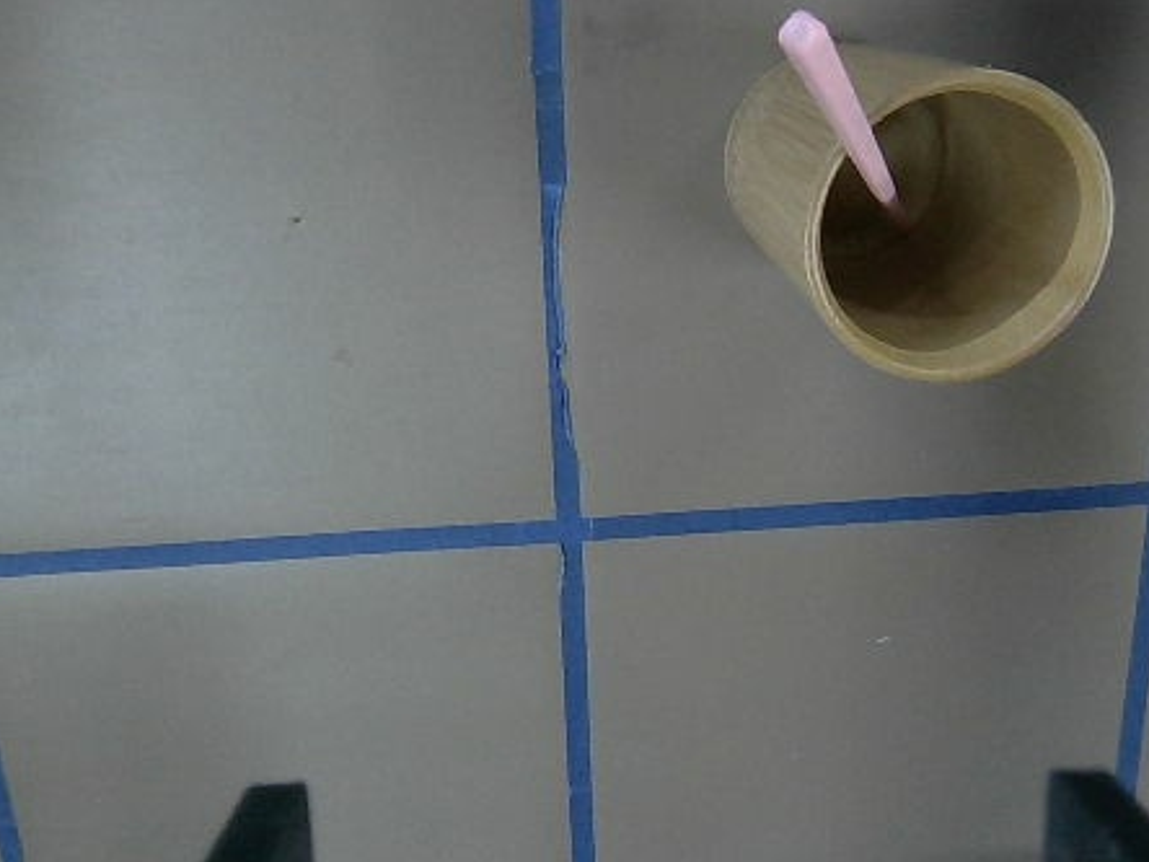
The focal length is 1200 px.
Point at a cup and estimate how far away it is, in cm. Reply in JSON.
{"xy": [948, 296], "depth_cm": 36.5}
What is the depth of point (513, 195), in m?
0.43
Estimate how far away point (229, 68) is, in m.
0.41
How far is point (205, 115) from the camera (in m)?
0.42
